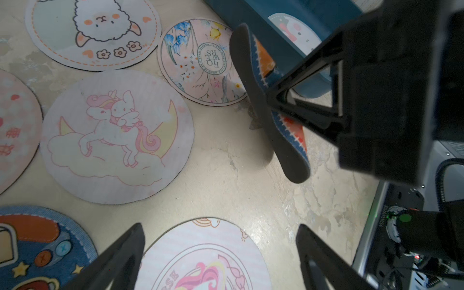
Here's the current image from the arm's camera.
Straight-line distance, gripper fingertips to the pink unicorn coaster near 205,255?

13.3 centimeters

